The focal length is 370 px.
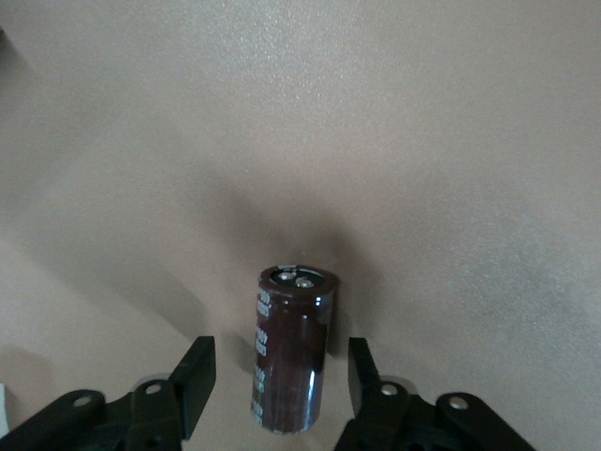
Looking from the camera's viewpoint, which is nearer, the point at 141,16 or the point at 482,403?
the point at 482,403

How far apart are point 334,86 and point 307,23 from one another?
2.5 centimetres

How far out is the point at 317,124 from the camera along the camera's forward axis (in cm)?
14.1

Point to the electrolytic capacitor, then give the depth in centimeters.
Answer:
[291, 357], 13.9 centimeters

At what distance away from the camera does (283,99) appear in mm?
140

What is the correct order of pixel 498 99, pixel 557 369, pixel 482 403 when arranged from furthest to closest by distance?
pixel 557 369, pixel 498 99, pixel 482 403

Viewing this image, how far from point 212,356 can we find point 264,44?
0.419 feet

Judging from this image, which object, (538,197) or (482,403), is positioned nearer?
(482,403)

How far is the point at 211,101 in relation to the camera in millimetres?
143

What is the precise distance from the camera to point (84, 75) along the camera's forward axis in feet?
0.480

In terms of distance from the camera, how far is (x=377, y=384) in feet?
0.392

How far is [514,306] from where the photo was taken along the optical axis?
14.9 cm

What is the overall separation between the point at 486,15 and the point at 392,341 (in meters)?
0.130

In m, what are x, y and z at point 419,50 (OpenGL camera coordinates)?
(0.042, 0.065, -0.130)

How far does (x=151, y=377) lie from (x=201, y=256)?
0.071 meters

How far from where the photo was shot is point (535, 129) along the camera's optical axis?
0.132 metres

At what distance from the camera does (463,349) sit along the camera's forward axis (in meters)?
0.156

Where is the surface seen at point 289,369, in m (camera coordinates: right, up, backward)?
(-0.005, -0.054, -0.140)
